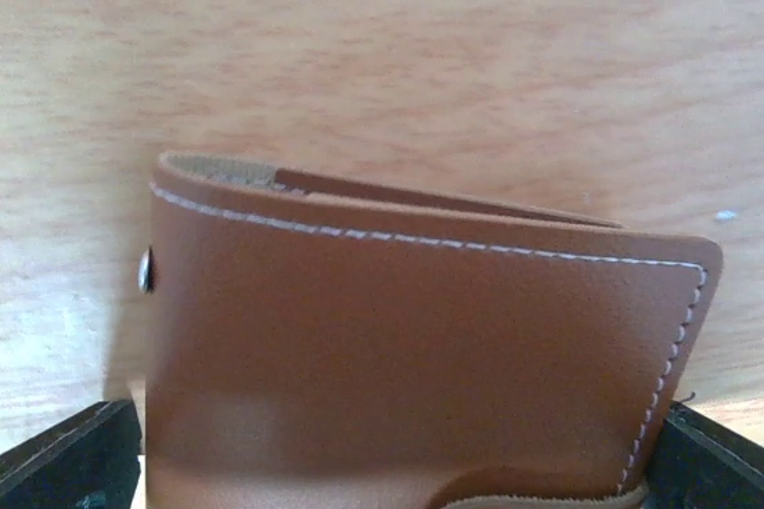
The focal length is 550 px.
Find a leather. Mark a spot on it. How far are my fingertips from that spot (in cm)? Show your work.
Where the fingertips would meet: pixel (385, 429), depth ~ 9.5 cm
Leather: pixel (384, 358), depth ~ 6.8 cm
Forward = object depth - fingertip depth = 6.8 - 9.5 = -2.7 cm
Right of the fingertips ~ 0.0 cm
Down from the fingertips ~ -1.9 cm
Total distance = sqrt(forward**2 + right**2 + down**2) = sqrt((-2.7)**2 + 0.0**2 + (-1.9)**2) = 3.3 cm
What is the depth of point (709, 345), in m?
0.098
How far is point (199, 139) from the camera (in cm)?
7.8
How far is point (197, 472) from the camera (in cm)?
7.3
